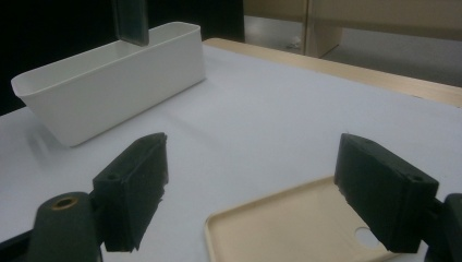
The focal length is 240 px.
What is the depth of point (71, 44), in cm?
83.1
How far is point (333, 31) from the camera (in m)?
1.991
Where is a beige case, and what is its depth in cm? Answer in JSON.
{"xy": [301, 225], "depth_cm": 21.3}
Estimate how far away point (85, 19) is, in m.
0.837
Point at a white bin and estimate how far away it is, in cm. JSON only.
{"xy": [85, 92], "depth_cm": 31.8}
